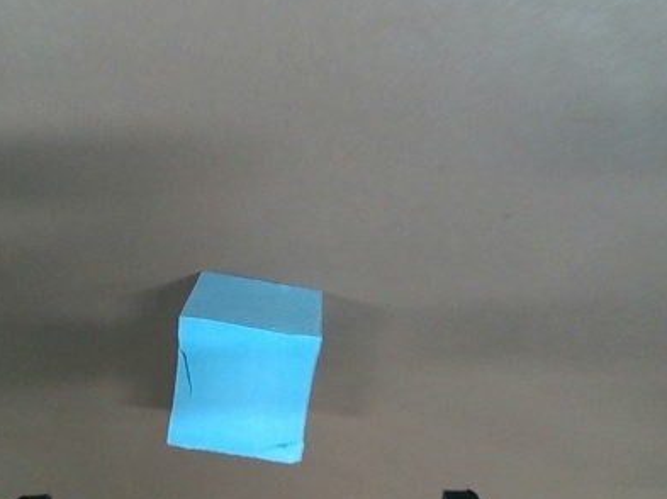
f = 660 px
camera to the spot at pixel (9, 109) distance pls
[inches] 11.5
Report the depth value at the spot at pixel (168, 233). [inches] 12.3
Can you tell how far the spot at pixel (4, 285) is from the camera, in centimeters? 31.7
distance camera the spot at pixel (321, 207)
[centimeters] 31.3
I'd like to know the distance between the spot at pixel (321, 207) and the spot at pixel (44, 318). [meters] 0.150
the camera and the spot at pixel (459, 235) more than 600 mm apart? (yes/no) No
